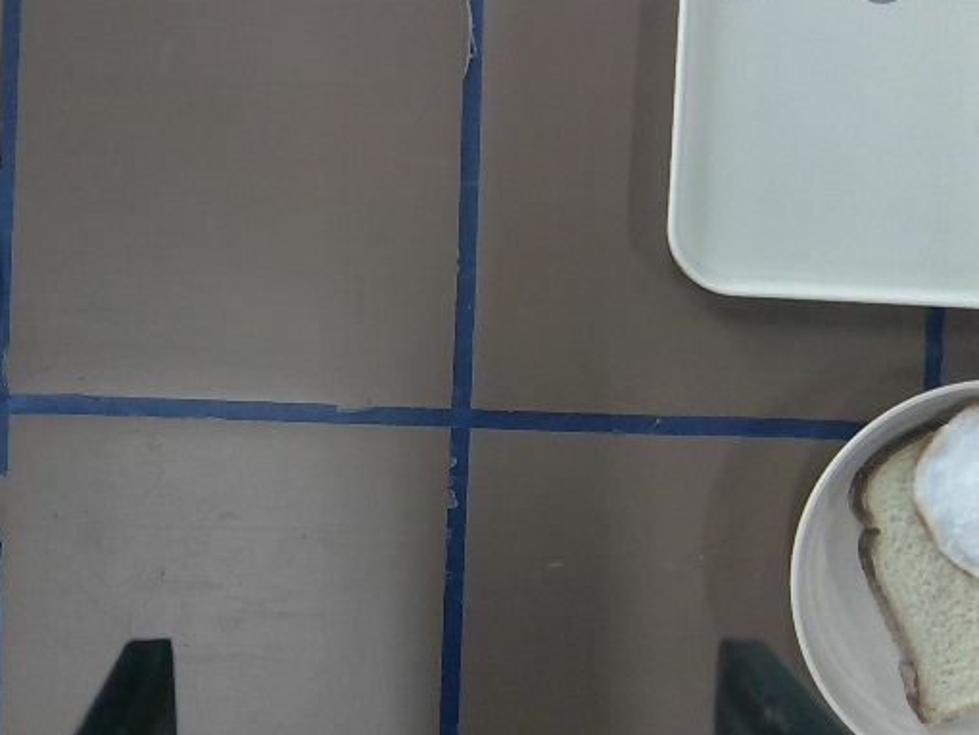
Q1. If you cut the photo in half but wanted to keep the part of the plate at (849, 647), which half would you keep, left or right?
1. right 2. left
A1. 1

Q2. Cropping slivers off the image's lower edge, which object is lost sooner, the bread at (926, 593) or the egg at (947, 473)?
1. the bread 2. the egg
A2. 1

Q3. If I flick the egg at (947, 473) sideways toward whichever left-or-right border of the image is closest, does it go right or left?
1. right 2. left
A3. 1

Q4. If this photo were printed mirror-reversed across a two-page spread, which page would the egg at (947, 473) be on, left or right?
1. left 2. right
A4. 1

